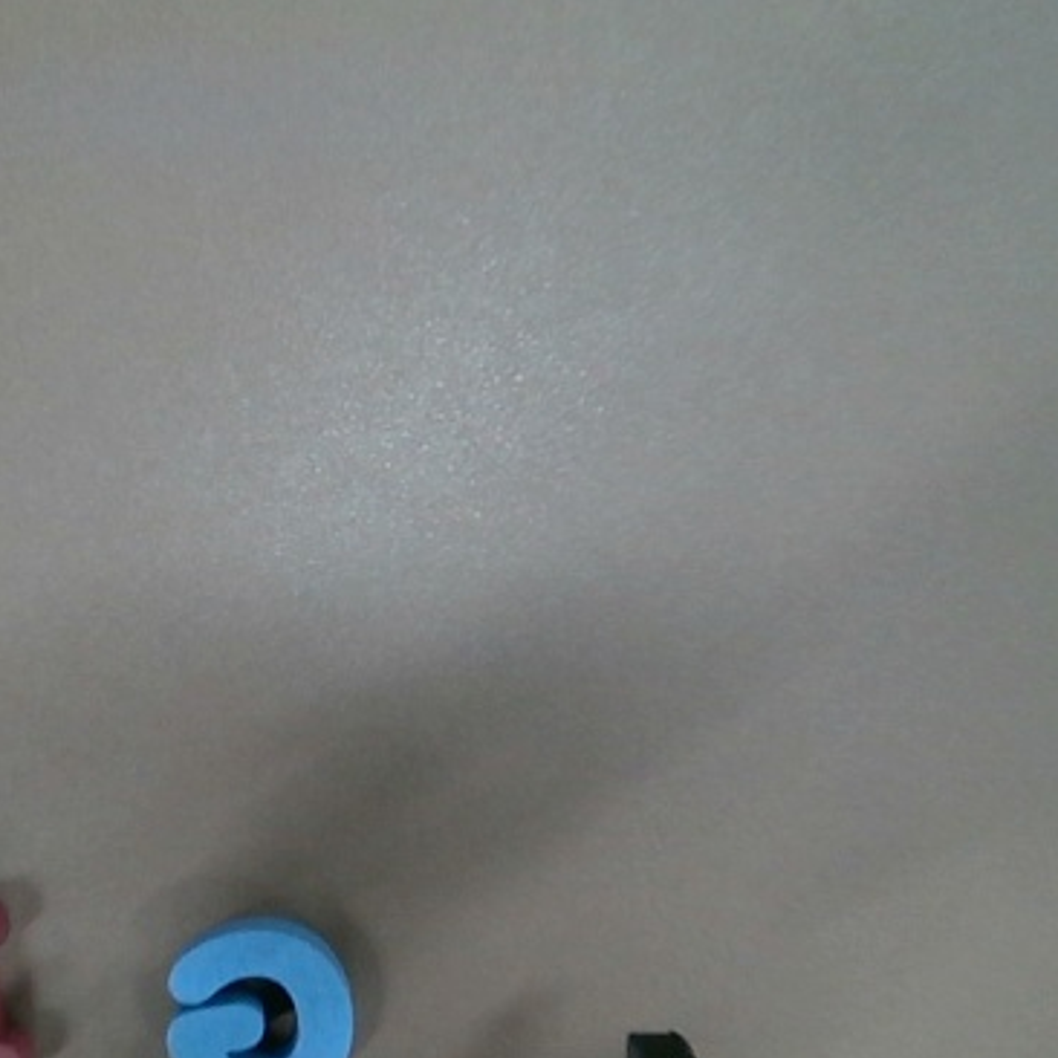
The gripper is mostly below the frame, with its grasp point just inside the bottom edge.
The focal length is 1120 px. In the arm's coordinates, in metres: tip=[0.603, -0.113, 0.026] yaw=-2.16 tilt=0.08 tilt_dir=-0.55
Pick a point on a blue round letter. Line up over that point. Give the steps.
Blue round letter: pixel (247, 961)
Going straight down, the gripper lands at: (307, 1001)
Error right in the image: about -0.010 m
Error up in the image: about 0.008 m
Image right, in the arm's axes = (cos(yaw), sin(yaw)) = (cos(-2.16), sin(-2.16)) = (-0.556, -0.831)
Image up, in the arm's axes = (-sin(yaw), cos(yaw)) = (0.831, -0.556)
Move = error right * image right + error up * image up = -0.010 * (-0.556, -0.831) + 0.008 * (0.831, -0.556) = (0.012, 0.004) m
Goal = tip + move = (0.603, -0.113) + (0.012, 0.004) = (0.615, -0.109) m
Distance to move = sqrt(0.012^2 + 0.004^2) = 0.013 m
Lined up already (within 0.02 m)? 0.013 < 0.02, so yes
